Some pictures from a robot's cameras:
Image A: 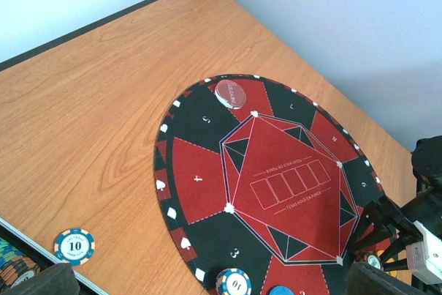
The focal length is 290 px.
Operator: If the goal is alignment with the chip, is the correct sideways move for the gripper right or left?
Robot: Left.
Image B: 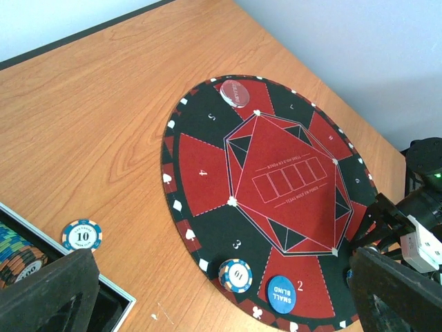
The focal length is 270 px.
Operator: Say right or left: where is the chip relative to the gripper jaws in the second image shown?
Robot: Left.
